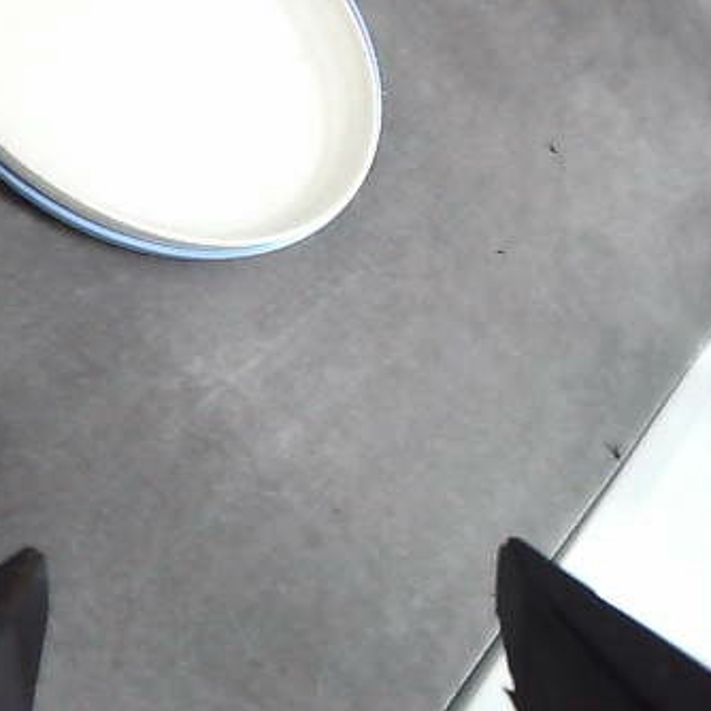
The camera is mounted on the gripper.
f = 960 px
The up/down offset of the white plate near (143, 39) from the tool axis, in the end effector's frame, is 47 millimeters up.
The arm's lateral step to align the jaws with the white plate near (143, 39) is 56 millimeters left.
